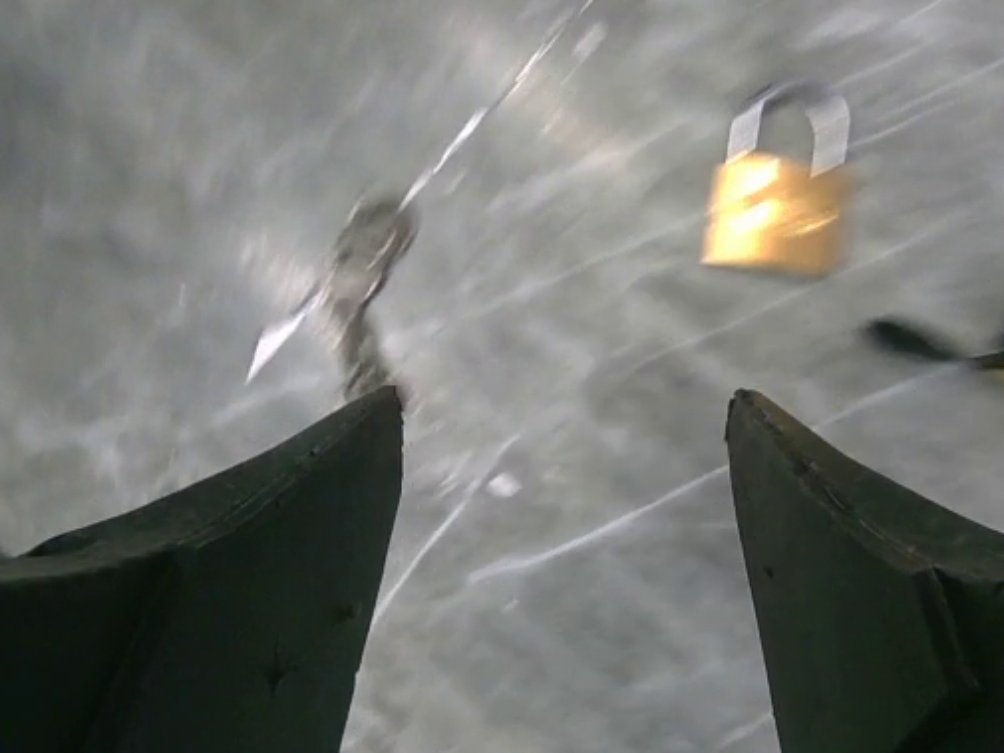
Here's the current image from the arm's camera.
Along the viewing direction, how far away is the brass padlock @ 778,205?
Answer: 9.1 inches, roughly.
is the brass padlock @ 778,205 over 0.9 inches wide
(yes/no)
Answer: yes
